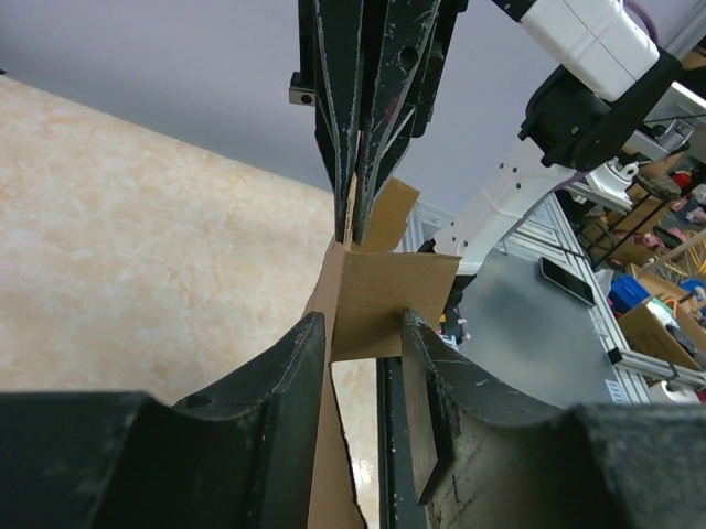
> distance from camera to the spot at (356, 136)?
18.7 cm
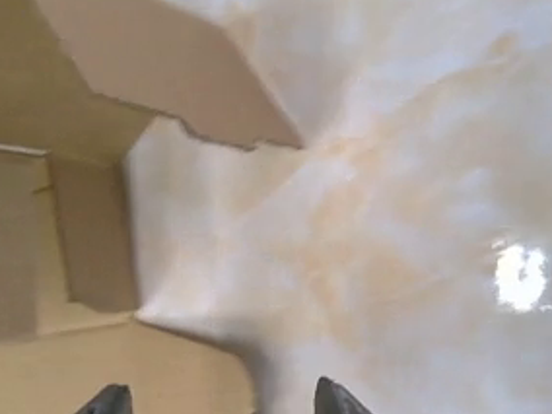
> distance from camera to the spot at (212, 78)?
19.5 cm
